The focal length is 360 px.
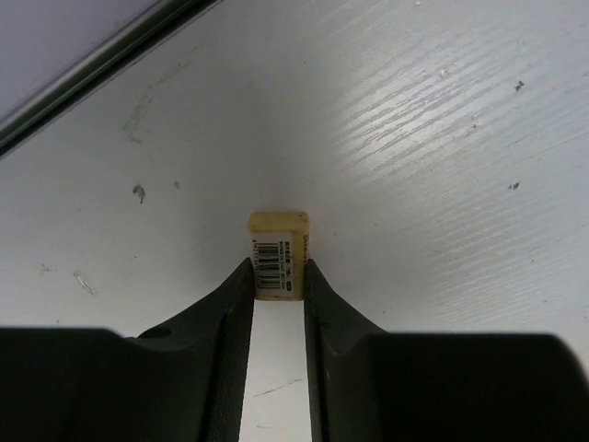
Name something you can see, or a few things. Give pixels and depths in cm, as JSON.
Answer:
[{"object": "metal strip", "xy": [92, 69], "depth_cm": 11.7}, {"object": "whitish eraser", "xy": [278, 250], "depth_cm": 12.9}]

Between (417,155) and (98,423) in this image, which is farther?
(417,155)

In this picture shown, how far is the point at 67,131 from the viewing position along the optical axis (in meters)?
0.127

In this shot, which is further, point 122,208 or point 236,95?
point 122,208

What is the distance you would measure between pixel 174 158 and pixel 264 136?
0.034 meters

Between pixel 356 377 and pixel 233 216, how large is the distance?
104 millimetres

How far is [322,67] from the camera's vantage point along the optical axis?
4.48 inches

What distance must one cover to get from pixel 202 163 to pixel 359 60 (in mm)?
64

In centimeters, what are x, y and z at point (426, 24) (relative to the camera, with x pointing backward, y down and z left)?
(-10.7, -6.0, -3.9)

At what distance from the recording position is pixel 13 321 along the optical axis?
0.173 metres

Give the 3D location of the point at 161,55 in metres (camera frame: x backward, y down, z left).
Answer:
(-0.114, -0.055, 0.043)

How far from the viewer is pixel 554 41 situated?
0.107 meters

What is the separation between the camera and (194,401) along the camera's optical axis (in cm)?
6.1

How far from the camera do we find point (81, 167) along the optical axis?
5.26 inches

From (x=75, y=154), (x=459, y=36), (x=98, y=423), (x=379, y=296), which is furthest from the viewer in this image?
(x=379, y=296)

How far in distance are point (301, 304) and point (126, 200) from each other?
83 mm

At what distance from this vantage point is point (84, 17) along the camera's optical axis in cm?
10.9

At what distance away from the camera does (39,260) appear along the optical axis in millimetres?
155
